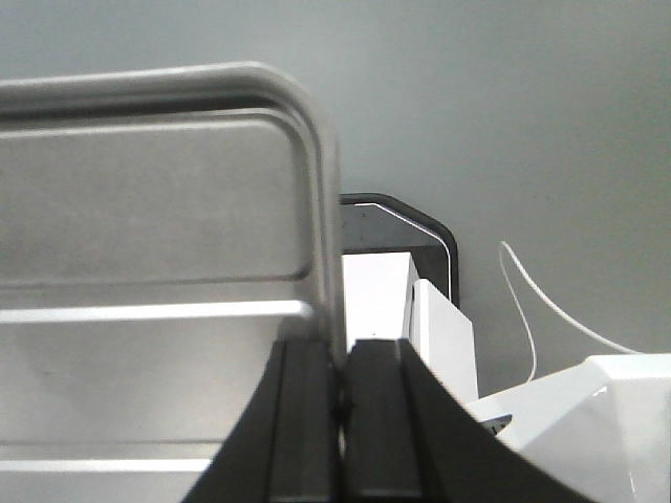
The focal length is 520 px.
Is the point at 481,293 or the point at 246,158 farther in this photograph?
the point at 481,293

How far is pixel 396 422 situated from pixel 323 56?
948mm

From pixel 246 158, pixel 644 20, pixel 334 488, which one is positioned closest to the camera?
pixel 334 488

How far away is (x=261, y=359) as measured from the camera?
130 mm

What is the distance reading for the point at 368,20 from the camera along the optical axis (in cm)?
94.4

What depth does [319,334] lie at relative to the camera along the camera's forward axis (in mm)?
128

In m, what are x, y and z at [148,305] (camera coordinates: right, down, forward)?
(-0.045, 0.018, 0.127)

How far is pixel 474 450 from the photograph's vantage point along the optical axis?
2.99 inches

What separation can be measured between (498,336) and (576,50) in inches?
26.00

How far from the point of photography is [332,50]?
963 mm

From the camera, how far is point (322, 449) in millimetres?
79

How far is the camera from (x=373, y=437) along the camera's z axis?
0.278 ft

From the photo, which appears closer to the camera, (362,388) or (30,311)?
(362,388)

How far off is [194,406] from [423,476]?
7.6 cm

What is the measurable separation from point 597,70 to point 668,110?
168 mm

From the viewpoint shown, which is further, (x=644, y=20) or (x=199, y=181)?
(x=644, y=20)

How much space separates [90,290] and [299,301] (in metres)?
0.050

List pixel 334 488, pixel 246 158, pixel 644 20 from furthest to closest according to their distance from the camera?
pixel 644 20 → pixel 246 158 → pixel 334 488

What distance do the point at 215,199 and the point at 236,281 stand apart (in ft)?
0.068

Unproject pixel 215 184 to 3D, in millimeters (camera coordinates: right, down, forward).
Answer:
(-27, -11, 115)

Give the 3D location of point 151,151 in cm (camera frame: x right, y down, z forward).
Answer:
(-4.0, -1.8, 11.4)

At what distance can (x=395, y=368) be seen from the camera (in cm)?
10.3

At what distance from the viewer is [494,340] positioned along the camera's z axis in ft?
4.461
